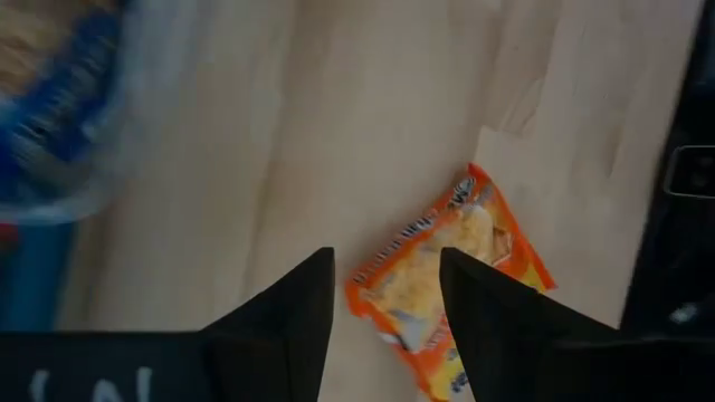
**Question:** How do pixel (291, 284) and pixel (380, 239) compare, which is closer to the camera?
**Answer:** pixel (291, 284)

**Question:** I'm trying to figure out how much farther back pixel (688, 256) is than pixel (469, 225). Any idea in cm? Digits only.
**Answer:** 12.8

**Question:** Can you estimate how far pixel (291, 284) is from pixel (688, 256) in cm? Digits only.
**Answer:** 42.9

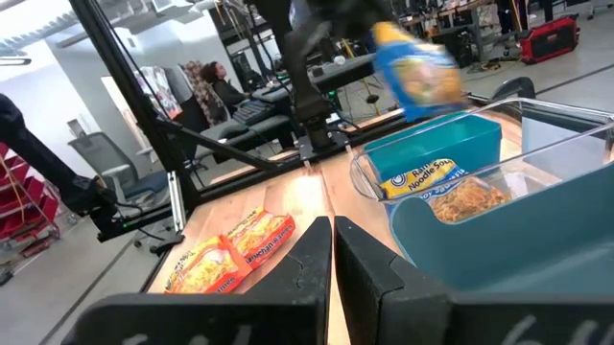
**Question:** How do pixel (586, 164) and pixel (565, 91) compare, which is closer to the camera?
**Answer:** pixel (586, 164)

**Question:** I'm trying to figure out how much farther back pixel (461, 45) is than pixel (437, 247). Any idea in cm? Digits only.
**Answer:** 368.0

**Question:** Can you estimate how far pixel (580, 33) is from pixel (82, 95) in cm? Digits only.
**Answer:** 586.4

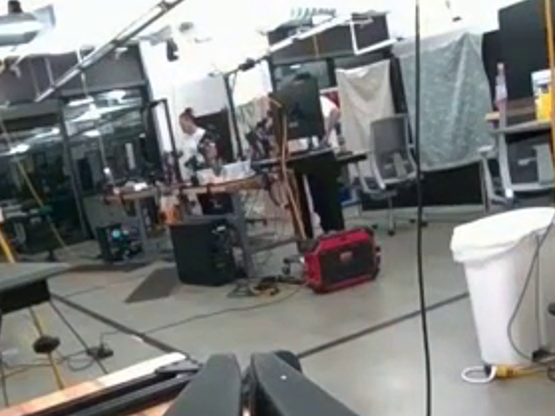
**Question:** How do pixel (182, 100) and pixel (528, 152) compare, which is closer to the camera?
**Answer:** pixel (528, 152)

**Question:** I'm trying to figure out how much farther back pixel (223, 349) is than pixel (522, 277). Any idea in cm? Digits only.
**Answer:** 72.0

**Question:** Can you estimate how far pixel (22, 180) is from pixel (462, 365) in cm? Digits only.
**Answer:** 407.6

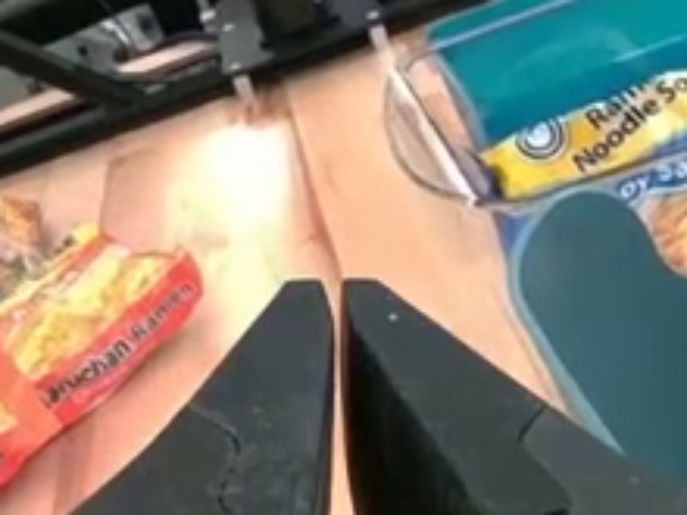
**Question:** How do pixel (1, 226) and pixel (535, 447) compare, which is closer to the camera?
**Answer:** pixel (535, 447)

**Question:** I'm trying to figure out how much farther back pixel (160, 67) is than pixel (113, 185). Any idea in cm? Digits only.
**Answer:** 10.8

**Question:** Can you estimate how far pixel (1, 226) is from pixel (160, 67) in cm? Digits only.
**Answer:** 27.9

